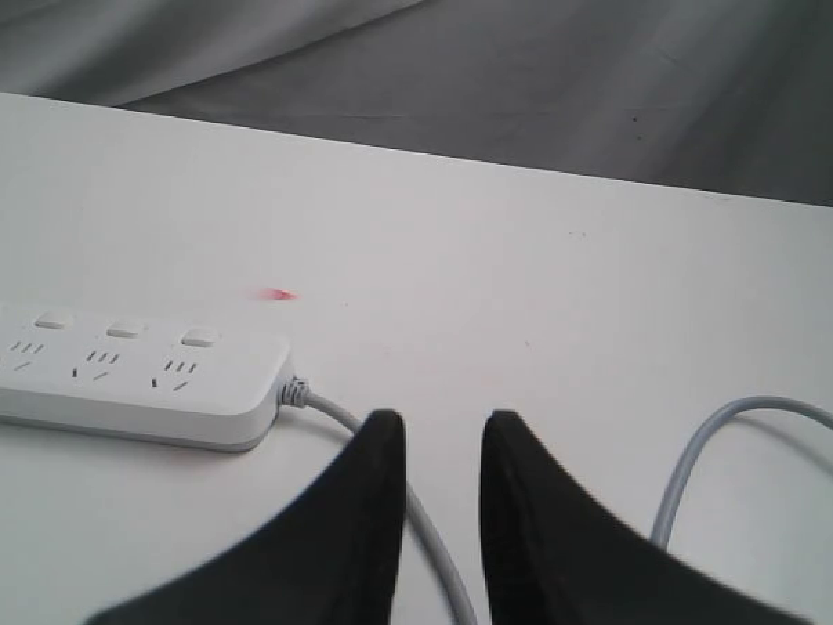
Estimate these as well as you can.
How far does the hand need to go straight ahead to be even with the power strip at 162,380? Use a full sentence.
In the gripper's forward direction, the gap from the tips to the power strip at 162,380 measures 0.216 meters.
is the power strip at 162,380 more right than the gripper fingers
no
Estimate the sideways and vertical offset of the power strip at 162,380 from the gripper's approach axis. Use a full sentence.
In the tool frame, pointing the fingers straight at the power strip at 162,380 calls for a shift of 0.139 meters to the left and 0.086 meters down.
